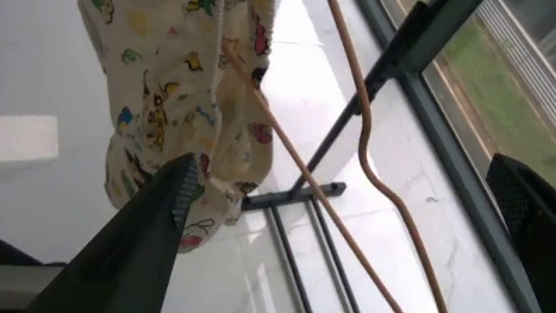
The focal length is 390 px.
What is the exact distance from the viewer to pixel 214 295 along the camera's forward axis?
3.397 feet

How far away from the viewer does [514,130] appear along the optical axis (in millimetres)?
1340

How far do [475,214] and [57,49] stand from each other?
1.568 metres

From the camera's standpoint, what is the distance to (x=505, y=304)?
1.280 metres

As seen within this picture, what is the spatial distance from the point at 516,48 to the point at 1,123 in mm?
1639

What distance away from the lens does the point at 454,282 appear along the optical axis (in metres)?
1.270

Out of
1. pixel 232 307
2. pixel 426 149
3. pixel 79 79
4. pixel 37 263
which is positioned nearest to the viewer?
pixel 37 263

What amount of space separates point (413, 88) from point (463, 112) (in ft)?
0.814

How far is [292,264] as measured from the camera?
1126 mm

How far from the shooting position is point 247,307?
1042 millimetres

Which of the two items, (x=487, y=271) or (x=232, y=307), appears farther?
(x=487, y=271)

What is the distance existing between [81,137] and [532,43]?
1482 mm

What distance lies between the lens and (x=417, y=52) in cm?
165.0

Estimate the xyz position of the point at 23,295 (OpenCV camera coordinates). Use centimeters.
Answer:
(-44.7, 24.6, 70.3)

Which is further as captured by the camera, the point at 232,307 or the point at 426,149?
the point at 426,149

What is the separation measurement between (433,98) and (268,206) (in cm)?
95.3

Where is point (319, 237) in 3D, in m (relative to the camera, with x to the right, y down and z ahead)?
(0.136, 0.260, 1.221)

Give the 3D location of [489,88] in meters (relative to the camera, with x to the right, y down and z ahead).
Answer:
(0.817, -0.262, 1.429)

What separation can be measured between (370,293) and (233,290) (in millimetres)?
424

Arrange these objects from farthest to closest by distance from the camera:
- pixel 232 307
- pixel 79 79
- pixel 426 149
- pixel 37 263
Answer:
pixel 426 149
pixel 79 79
pixel 232 307
pixel 37 263

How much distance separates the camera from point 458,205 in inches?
57.65

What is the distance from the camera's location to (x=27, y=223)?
3.259ft

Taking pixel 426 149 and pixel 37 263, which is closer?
pixel 37 263
